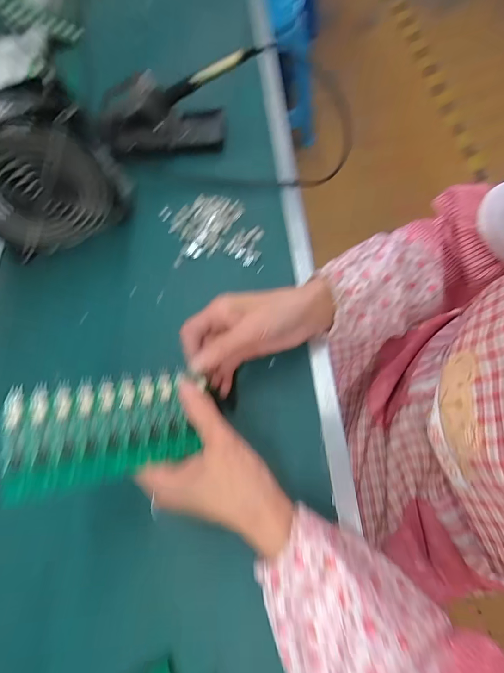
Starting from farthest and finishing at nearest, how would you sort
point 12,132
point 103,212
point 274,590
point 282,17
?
point 282,17 > point 103,212 > point 12,132 > point 274,590

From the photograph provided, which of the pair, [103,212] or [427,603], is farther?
[103,212]

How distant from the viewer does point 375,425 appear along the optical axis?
47.7 cm

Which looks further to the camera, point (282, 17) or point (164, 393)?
point (282, 17)

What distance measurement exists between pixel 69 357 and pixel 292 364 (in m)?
0.261

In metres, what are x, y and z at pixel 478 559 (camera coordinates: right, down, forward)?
(0.248, 0.244, 0.369)

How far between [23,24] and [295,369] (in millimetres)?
796

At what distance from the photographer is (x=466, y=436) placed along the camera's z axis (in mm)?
273

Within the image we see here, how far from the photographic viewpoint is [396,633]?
196 mm

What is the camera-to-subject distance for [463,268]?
33.6 centimetres

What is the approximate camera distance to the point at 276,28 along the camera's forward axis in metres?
1.178

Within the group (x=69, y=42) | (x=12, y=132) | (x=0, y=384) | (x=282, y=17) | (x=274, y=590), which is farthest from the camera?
(x=282, y=17)

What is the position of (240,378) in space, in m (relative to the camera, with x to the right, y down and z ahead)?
(-0.011, 0.042, 0.338)

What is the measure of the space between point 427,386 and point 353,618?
26.5 centimetres

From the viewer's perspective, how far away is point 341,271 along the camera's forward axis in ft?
1.018

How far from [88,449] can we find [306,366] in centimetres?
20.8

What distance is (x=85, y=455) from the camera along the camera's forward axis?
0.224m

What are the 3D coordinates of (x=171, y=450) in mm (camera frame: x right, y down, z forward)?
(-59, 83, 245)

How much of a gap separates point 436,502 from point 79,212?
52.1cm

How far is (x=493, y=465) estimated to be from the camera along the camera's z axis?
0.242 metres

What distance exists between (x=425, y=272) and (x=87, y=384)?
0.323m

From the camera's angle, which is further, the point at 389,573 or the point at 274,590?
the point at 389,573

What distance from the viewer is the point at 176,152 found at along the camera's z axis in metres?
0.465
